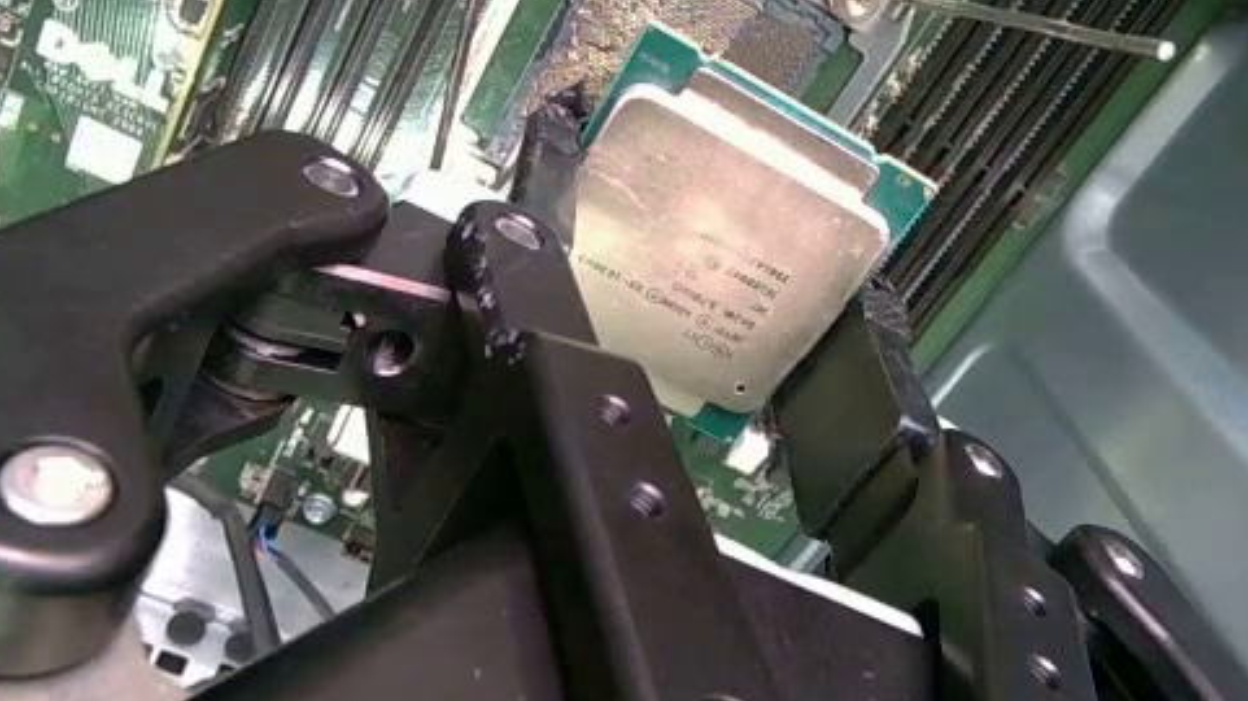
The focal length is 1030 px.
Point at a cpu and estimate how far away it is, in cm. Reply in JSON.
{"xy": [727, 232], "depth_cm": 14.2}
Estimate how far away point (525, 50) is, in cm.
20.3
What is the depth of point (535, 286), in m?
0.107
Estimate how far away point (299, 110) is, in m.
0.206
